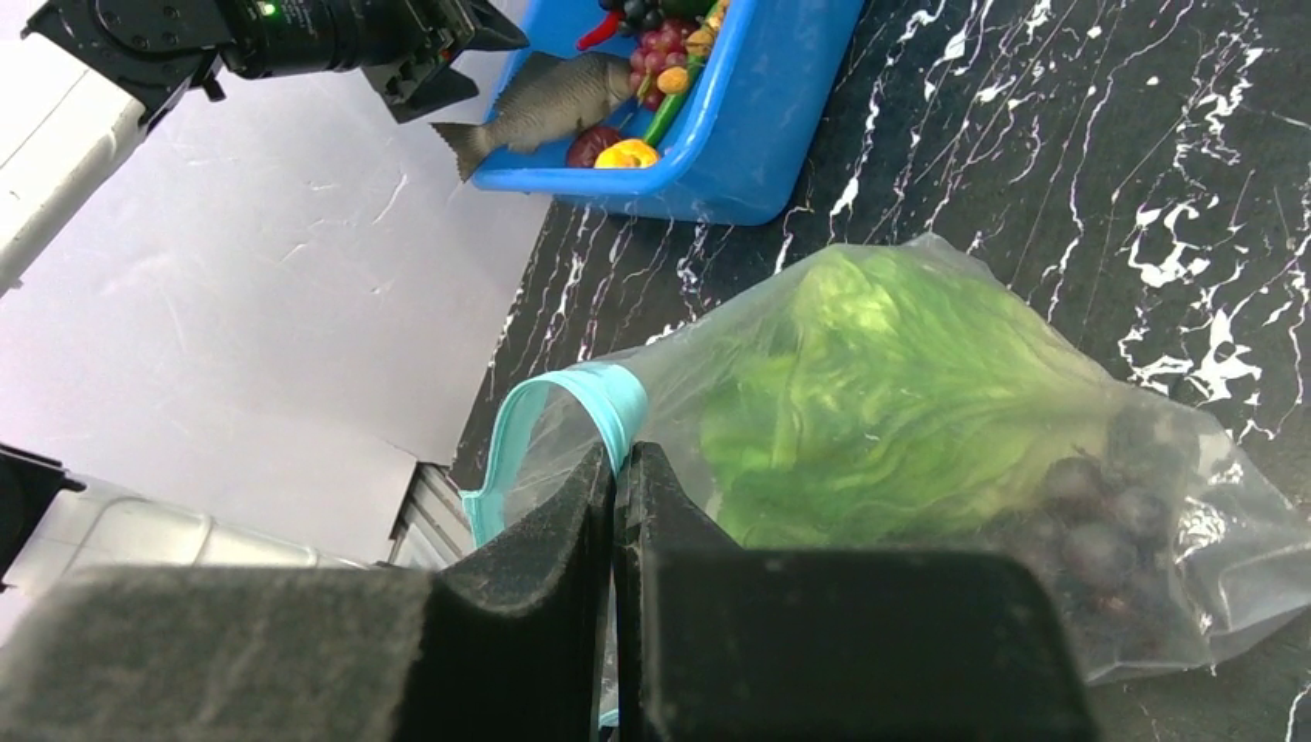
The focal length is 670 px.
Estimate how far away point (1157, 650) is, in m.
0.267
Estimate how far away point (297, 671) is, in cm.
3.1
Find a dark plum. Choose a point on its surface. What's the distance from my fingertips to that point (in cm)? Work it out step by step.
Where the fingertips would meet: pixel (619, 455), depth ≈ 14.9 cm
Dark plum: pixel (1099, 549), depth ≈ 27.0 cm
Forward = object depth - fingertip depth = 27.0 - 14.9 = 12.1 cm
Right of the fingertips ≈ 18.9 cm
Down from the fingertips ≈ 5.3 cm
Straight-line distance = sqrt(forward^2 + right^2 + down^2) = sqrt(12.1^2 + 18.9^2 + 5.3^2) = 23.1 cm
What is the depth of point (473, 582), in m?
0.074
